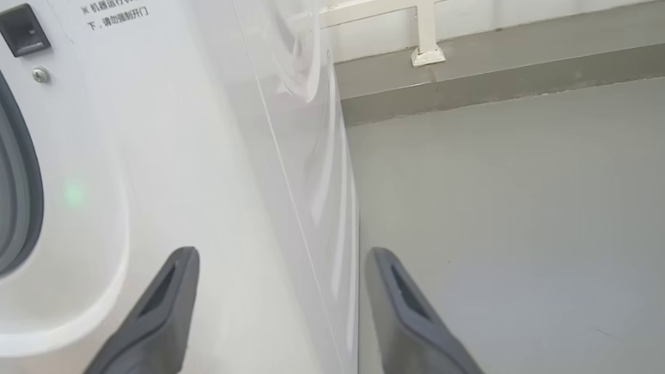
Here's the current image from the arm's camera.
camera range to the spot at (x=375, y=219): 747mm.
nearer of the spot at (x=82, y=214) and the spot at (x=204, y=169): The spot at (x=204, y=169).
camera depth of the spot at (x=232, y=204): 215mm.
